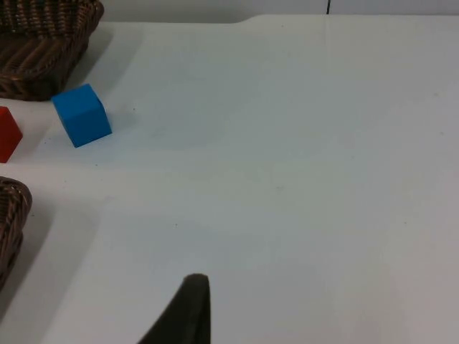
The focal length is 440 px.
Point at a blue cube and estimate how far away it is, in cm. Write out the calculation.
Pixel: (82, 114)
Opposite edges: (72, 90), (93, 140)
Span in pixels = sqrt((93 - 72)**2 + (140 - 90)**2) = 54 px
Actual span ~ 6.7 cm
Distance from the camera = focal length * actual span / span in pixels = 440 * 6.7 / 54 = 54.6 cm
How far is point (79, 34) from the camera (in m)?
0.60
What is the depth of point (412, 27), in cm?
69.0
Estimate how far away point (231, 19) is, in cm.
75.0
